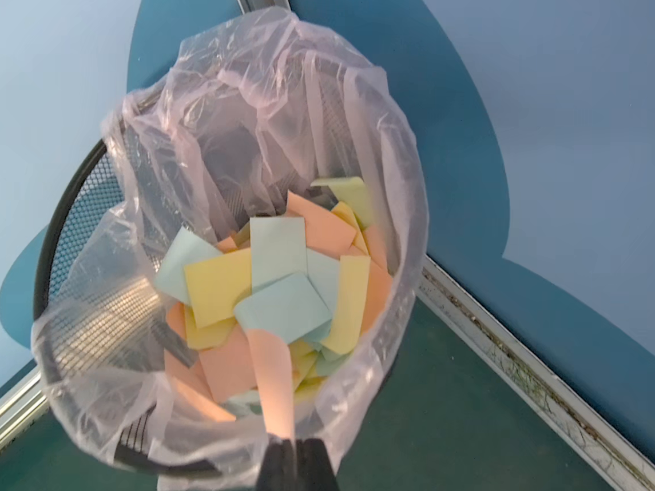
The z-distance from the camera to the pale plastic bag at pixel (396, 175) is 0.199 m.
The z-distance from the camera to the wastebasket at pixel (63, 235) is 0.242 m.
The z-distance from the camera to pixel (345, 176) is 0.309 m.
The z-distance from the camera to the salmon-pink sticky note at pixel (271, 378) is 0.116 m.
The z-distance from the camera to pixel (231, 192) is 0.341 m.
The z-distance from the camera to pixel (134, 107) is 0.257 m.
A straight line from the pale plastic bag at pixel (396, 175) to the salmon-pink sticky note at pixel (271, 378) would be 0.120 m long.
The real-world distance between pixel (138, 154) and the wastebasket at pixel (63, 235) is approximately 0.073 m.
